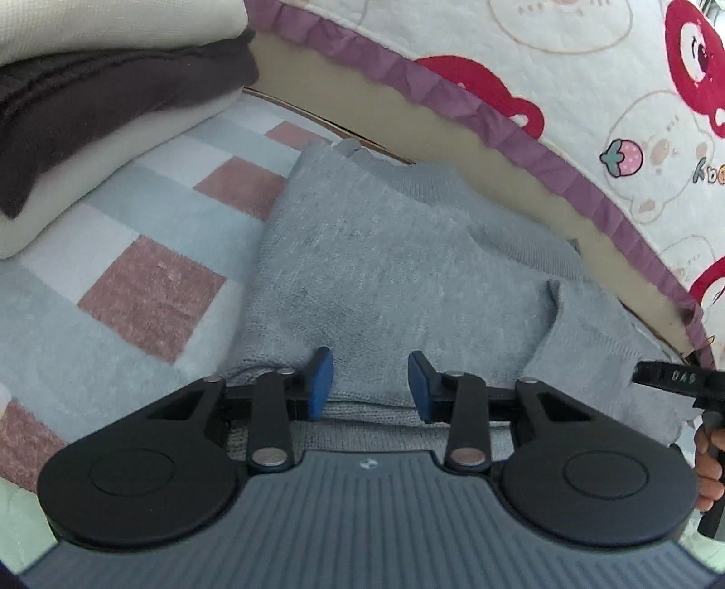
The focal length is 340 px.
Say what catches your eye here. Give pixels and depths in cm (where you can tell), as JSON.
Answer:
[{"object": "grey knit sweater", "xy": [389, 271]}, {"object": "purple frill", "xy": [520, 132], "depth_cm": 35.9}]

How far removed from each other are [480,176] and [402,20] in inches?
8.95

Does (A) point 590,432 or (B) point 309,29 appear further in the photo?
(B) point 309,29

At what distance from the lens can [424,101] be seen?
359mm

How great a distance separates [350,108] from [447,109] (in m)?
0.12

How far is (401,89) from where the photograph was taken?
0.35 meters

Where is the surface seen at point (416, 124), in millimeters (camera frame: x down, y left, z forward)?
(-218, -61, 377)

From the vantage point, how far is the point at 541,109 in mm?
336

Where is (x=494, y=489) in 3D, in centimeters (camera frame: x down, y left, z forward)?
(3.6, -2.5, 5.4)

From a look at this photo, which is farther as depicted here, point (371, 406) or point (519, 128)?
point (519, 128)

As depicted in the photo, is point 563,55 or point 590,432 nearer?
point 590,432

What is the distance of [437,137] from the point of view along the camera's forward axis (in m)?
0.38

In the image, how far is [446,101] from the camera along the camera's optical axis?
0.35 meters

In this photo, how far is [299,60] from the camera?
34.4 centimetres

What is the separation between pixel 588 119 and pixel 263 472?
1.621 ft

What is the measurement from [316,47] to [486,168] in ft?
0.88

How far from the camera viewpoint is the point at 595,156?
352 millimetres

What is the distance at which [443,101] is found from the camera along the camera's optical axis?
355 millimetres
